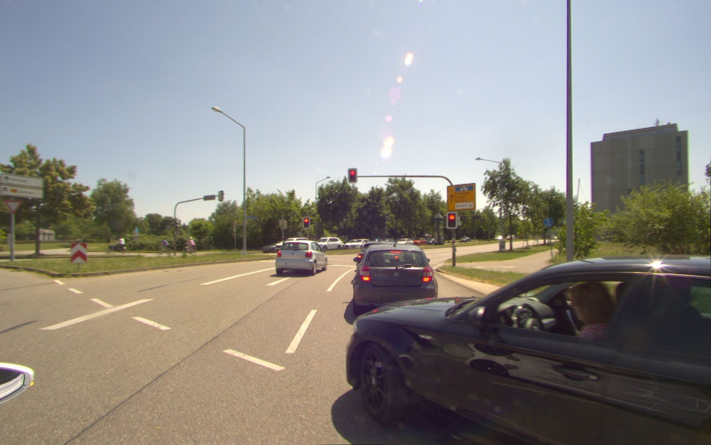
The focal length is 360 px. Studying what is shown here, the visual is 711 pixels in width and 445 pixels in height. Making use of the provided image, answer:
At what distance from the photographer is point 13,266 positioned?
648 inches

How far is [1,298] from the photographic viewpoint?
8.71 m

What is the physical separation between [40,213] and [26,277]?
99.9ft

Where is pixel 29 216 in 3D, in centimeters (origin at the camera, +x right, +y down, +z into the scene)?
(-3275, -123, 3646)

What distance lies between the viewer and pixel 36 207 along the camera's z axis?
3651 cm

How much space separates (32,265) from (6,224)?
38615mm

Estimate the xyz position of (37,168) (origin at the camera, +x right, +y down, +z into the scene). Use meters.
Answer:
(-29.13, -5.33, 33.29)

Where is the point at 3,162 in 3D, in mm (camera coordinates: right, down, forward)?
(-33252, -6010, 34302)

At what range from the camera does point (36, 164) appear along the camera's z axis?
3549cm

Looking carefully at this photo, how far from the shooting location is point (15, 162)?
1333 inches

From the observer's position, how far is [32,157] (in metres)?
35.6

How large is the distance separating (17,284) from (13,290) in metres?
1.57

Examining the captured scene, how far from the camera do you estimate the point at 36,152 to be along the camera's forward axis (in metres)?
36.1

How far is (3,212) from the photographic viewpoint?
1374 inches

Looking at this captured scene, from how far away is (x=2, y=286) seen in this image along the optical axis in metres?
10.7
